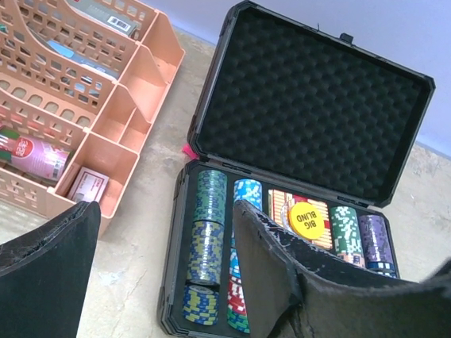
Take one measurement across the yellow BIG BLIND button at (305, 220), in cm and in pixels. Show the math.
Actual size ≈ 5.1 cm
Edges: (292, 206), (321, 236)
Size in pixels = sqrt((321 - 292)^2 + (236 - 206)^2) = 42 px
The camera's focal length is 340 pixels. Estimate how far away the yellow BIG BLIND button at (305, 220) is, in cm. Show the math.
Distance from the camera = focal length * actual size / size in pixels = 340 * 5.1 / 42 = 41.3 cm
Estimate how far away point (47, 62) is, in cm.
42.7
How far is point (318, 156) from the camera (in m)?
0.508
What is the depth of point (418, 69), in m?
0.619
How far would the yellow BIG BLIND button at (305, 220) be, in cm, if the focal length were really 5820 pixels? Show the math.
Distance from the camera = focal length * actual size / size in pixels = 5820 * 5.1 / 42 = 706.7 cm
